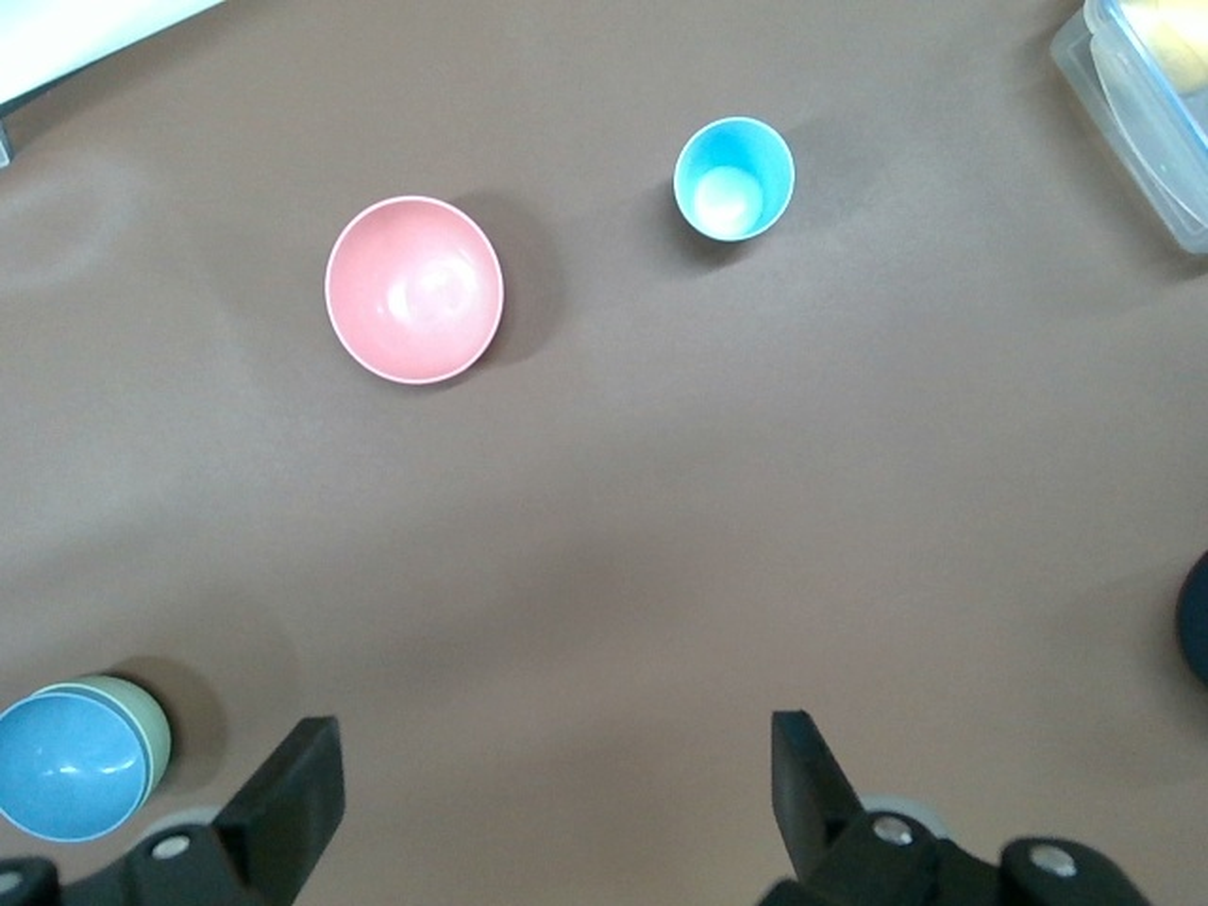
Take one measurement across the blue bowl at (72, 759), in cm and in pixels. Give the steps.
True size ≈ 11.7 cm
Opposite edges: (73, 695), (73, 840)
Size in pixels = 840 - 695 = 145 px
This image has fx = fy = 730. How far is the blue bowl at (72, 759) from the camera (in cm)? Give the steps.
Distance = focal length · true size / size in pixels = 730 · 11.7 / 145 = 58.9 cm
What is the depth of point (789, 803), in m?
0.134
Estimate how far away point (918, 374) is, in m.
0.548
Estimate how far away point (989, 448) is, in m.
0.550
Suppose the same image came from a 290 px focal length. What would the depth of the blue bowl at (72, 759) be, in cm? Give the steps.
Distance = focal length · true size / size in pixels = 290 · 11.7 / 145 = 23.4 cm
